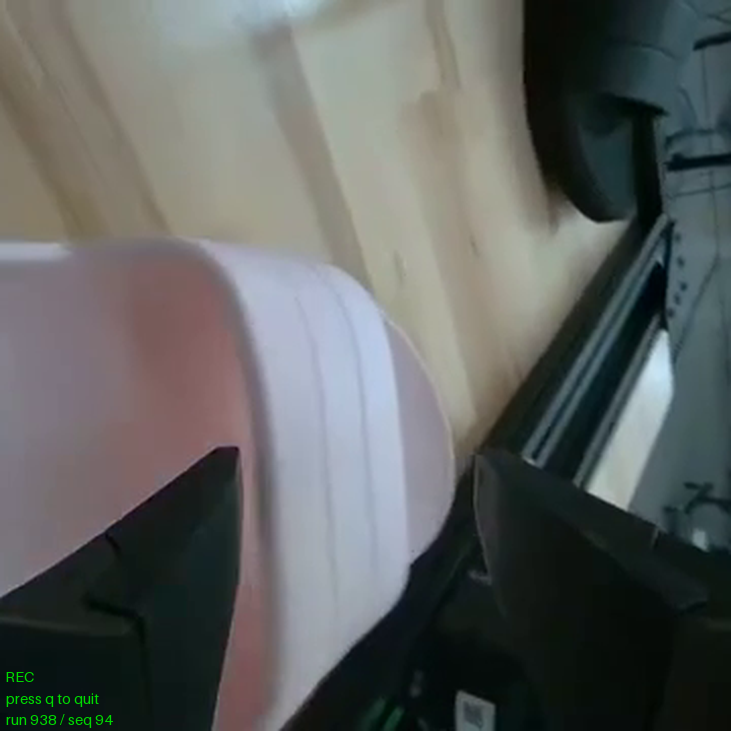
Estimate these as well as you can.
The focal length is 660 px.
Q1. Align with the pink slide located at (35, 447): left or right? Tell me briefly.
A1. Pretty sure it's left.

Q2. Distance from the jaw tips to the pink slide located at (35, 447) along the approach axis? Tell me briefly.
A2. 1.0 inches.

